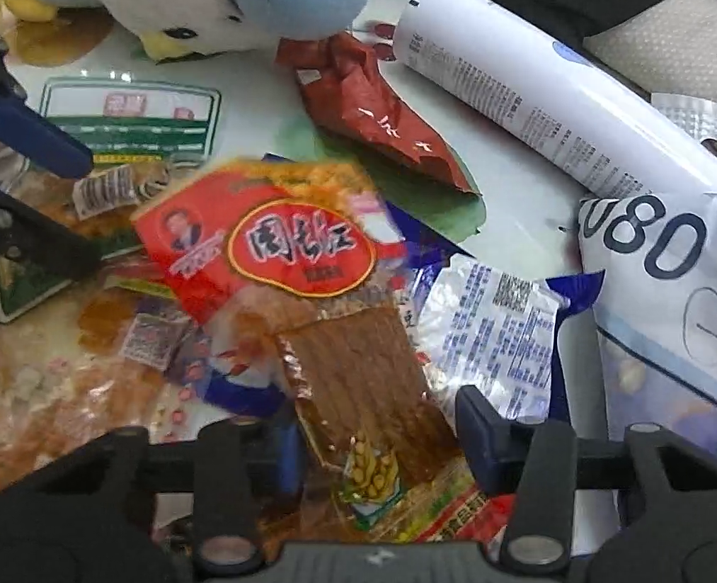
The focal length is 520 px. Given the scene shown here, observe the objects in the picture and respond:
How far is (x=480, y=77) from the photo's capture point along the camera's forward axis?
0.266m

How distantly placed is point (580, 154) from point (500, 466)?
21.6cm

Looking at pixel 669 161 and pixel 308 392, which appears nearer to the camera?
pixel 308 392

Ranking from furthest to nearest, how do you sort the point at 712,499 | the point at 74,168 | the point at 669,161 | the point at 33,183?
the point at 669,161
the point at 33,183
the point at 74,168
the point at 712,499

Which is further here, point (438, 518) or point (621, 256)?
point (621, 256)

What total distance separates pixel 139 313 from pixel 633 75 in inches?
14.23

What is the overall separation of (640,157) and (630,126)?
18mm

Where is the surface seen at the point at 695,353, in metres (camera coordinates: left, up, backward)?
(-0.128, -0.025, -0.170)

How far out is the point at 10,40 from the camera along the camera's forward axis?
260 mm

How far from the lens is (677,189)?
22.5cm

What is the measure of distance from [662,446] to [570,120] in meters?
0.219

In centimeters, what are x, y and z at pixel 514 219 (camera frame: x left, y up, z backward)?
(-7.9, 3.6, -25.7)

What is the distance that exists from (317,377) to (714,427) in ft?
0.474

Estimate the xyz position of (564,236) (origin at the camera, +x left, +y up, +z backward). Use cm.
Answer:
(-10.7, 2.8, -25.8)

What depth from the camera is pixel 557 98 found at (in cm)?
25.1

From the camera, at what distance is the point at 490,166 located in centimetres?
27.2

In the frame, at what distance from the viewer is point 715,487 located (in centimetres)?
6.6

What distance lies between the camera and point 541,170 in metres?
0.278

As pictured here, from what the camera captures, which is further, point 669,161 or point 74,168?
point 669,161

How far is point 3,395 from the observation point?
16.9cm

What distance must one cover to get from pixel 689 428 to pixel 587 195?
0.503ft

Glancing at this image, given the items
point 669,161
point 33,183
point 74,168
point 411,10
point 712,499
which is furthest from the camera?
point 411,10

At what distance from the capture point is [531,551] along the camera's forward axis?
0.184ft
